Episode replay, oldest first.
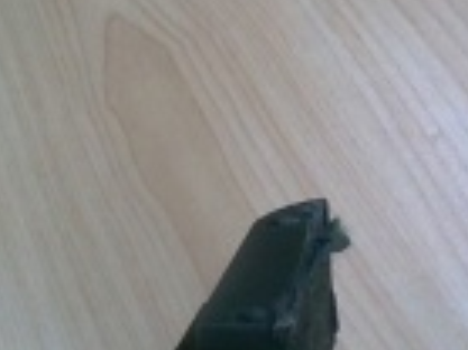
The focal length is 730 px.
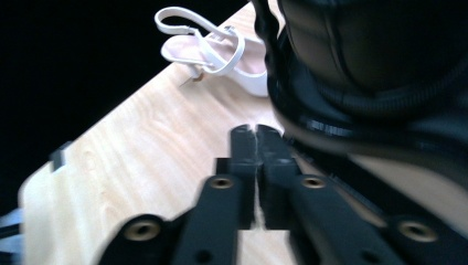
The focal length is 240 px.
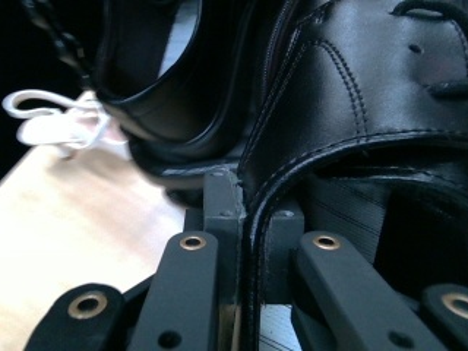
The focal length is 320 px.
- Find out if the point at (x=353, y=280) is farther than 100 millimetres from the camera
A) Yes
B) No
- B
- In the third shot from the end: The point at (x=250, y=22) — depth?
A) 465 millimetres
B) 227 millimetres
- B
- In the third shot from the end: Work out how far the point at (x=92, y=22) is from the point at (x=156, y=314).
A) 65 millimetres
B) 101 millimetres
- B
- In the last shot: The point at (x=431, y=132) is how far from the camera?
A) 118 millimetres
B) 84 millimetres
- B
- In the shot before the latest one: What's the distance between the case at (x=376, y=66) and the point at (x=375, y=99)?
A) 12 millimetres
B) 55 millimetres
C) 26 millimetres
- C
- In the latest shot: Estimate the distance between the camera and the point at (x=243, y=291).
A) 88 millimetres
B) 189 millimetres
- A
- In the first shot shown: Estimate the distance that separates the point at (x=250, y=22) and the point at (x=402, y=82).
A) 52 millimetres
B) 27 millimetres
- A
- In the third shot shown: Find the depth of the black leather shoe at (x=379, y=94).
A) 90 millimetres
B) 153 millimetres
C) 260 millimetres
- A
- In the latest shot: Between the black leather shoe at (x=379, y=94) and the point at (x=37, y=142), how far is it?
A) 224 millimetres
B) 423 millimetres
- B
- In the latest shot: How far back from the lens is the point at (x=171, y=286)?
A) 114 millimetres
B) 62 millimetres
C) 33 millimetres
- B
